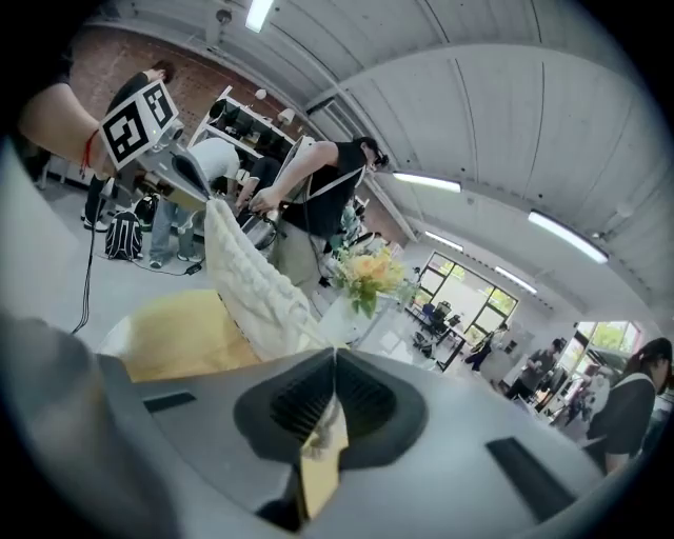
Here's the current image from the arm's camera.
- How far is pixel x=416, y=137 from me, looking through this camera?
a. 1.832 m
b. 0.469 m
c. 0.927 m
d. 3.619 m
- a
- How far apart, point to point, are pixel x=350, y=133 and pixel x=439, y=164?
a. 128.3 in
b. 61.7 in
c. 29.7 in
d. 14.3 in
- b
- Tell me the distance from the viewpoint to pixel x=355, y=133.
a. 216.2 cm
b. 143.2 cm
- a
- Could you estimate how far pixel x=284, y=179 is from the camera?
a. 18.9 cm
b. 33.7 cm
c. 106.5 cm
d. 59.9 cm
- d
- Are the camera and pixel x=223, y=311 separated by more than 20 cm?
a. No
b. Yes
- b
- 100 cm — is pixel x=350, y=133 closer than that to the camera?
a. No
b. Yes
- a
